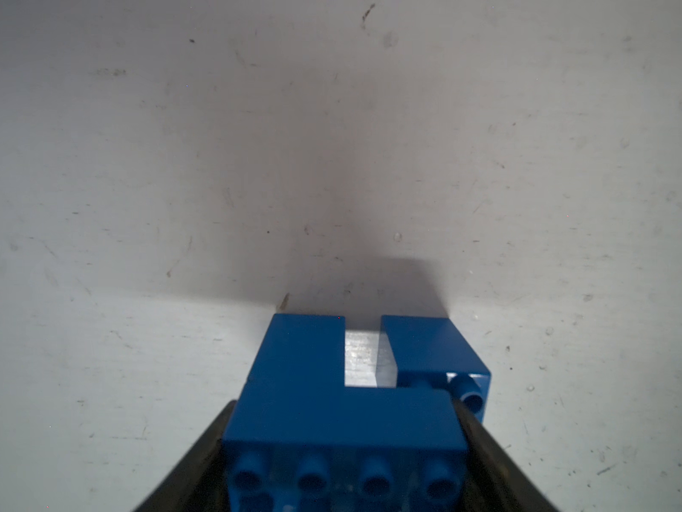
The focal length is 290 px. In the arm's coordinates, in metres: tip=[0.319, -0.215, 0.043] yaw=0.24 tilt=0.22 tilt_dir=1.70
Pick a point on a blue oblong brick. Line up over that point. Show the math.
Blue oblong brick: at (342, 426)
Spot straight below the gripper: (341, 412)
Gap right in the picture ≈ -0.001 m
Gap up in the picture ≈ 0.017 m, after correcting for the viewing angle (in raw pixels, the point is below the landing spot)
Picture right, in the arm's axes = (cos(yaw), sin(yaw)) = (cos(0.24), sin(0.24)) = (0.971, 0.238)
Picture up, in the arm's axes = (-sin(yaw), cos(yaw)) = (-0.238, 0.971)
Move = gap right × picture right + gap up × picture up = -0.001 × (0.971, 0.238) + 0.017 × (-0.238, 0.971) = (-0.005, 0.016) m
Goal = tip + move = (0.319, -0.215) + (-0.005, 0.016) = (0.314, -0.199) m
Length of the move = √((-0.005)² + 0.016²) = 0.017 m
Lined up before the move (within 0.02 m)? 0.017 < 0.02, so yes
